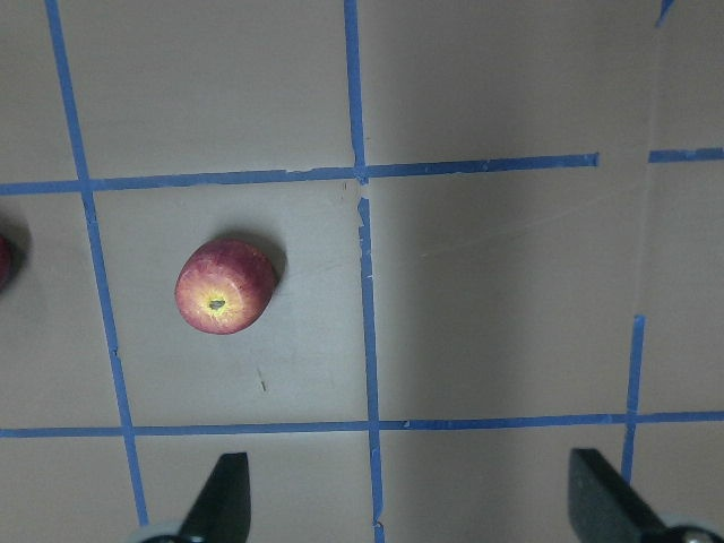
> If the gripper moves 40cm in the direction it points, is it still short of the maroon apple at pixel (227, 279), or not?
no
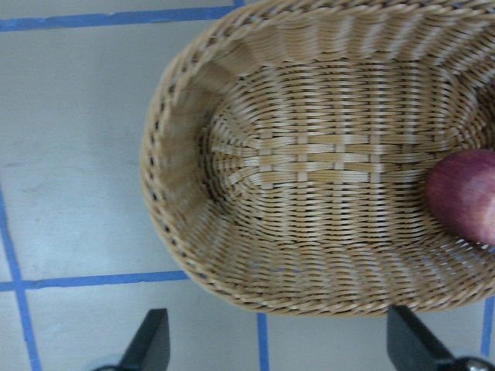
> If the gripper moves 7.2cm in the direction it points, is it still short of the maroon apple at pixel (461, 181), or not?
yes
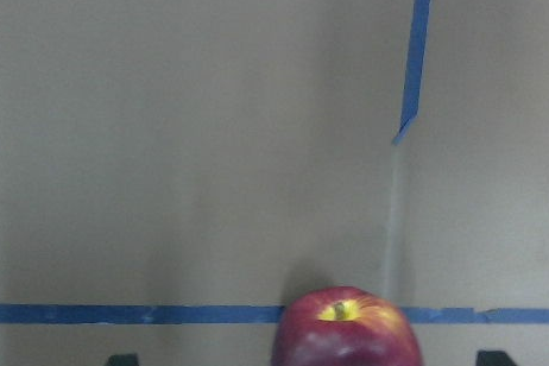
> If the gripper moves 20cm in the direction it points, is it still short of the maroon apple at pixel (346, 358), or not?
no
